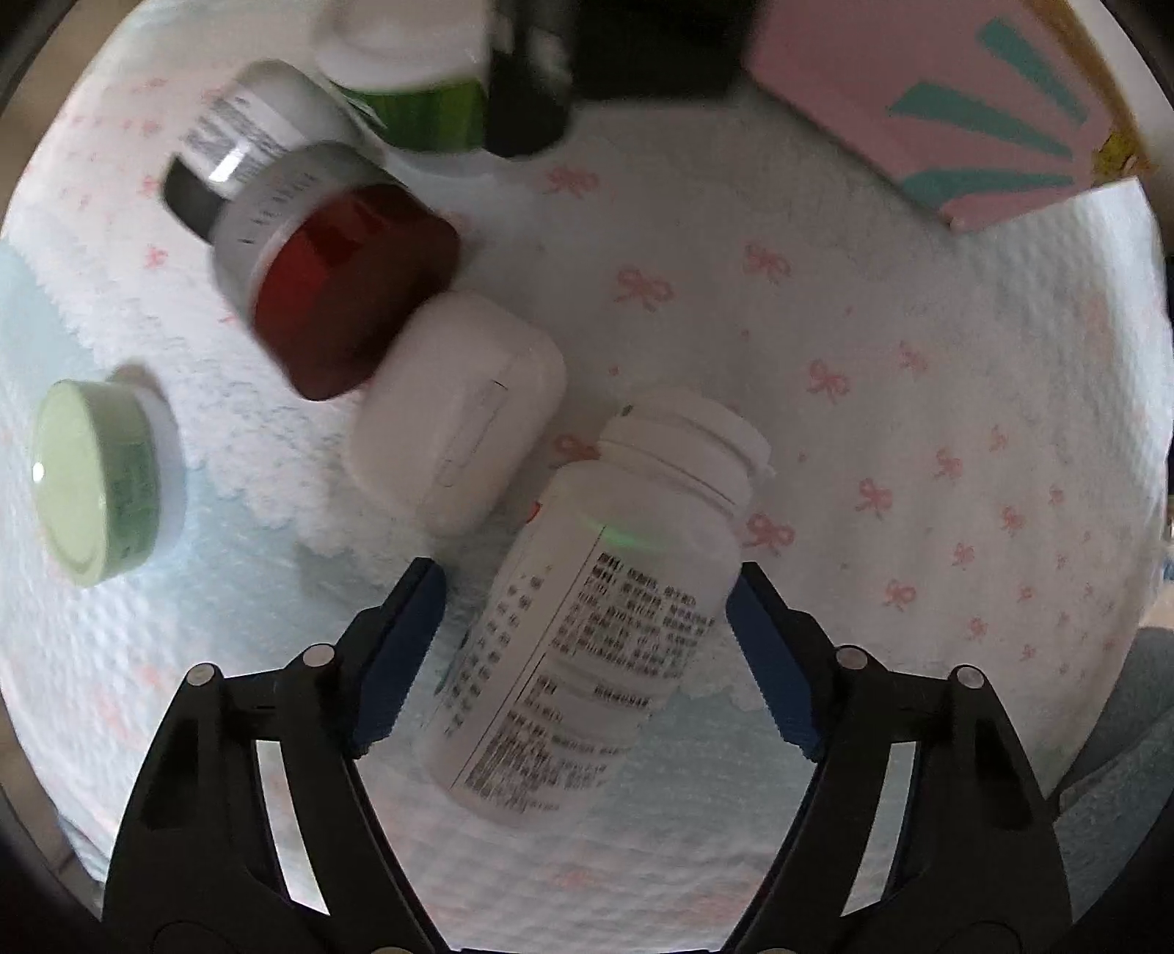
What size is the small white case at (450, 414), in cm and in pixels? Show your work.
Physical span: about 5.0 cm
Edge pixels: (389, 513), (513, 314)
Span in the image = sqrt((513 - 389)^2 + (513 - 314)^2) = 234 px
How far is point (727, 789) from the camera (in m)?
0.12
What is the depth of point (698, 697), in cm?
12.0
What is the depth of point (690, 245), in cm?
11.7
